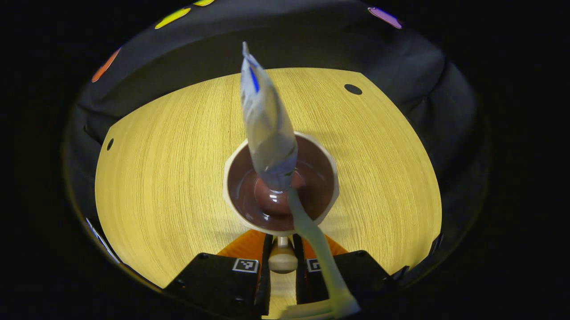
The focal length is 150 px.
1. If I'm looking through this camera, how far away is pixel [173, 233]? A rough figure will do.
I'd estimate 18 cm.
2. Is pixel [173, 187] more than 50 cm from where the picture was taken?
No.
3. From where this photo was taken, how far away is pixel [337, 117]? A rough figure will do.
Its depth is about 29 cm.
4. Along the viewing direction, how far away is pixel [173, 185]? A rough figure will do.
Maybe 22 cm.
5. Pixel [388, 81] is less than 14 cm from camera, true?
No.
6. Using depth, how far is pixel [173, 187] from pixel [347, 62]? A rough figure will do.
approx 62 cm
